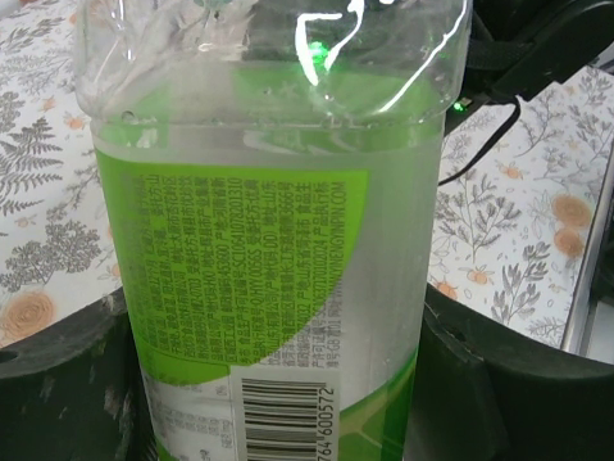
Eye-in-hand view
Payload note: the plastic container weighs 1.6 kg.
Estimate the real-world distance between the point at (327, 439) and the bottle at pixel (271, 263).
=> Around 3.7 cm, point to point.
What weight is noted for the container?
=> 1.6 kg
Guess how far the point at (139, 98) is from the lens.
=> Estimated at 6.2 cm.
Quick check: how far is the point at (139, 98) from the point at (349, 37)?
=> Approximately 2.8 cm.
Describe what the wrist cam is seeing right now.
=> A clear plastic container with a green and white label fills the middle of the view, with dark gripper parts on both sides of it. The label carries dense Chinese text and a barcode. Behind it is a pale surface printed with plants and orange flowers.
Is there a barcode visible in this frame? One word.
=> Yes
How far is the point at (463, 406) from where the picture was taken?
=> It's about 7.6 cm away.
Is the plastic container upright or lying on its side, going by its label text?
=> It looks upright, though the camera view is tilted slightly.
